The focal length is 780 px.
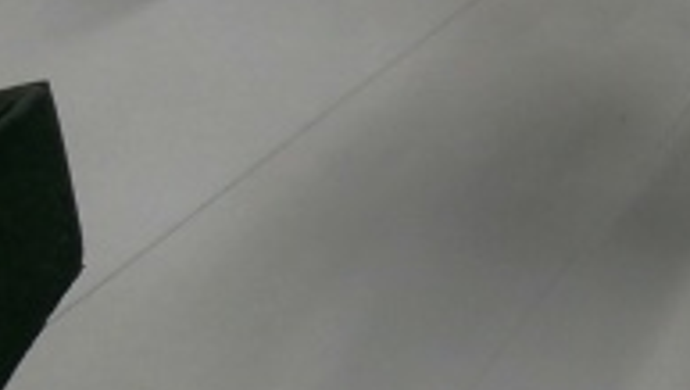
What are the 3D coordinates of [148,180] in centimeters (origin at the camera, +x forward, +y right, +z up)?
(23.2, -5.7, 0.4)

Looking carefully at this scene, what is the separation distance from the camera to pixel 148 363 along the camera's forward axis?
20.4 centimetres

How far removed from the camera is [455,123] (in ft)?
0.89

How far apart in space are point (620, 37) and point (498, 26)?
5.6cm

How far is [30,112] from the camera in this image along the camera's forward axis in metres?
0.08

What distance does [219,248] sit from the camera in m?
0.23

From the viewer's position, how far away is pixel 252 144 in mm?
247

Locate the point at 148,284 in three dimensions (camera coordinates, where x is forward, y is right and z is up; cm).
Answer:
(21.5, -5.3, -2.4)

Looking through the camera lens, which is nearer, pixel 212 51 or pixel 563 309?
pixel 563 309

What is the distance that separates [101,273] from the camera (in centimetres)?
21.3

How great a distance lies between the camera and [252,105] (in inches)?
10.02

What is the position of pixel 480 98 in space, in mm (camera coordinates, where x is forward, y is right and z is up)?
(279, 50, 35)

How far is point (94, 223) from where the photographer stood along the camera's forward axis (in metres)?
0.22

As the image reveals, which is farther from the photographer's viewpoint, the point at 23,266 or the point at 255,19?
the point at 255,19

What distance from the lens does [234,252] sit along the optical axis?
225 millimetres

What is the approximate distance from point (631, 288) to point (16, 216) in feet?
0.70

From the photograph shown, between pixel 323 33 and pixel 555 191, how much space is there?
99 mm

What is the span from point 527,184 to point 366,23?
0.08 m

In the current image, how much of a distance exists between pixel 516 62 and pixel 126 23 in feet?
0.46

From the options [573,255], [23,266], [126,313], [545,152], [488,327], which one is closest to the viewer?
[23,266]

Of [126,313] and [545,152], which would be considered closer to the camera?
[126,313]

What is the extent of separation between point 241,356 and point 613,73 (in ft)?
0.62

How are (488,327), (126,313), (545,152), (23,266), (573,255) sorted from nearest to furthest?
(23,266)
(126,313)
(488,327)
(573,255)
(545,152)
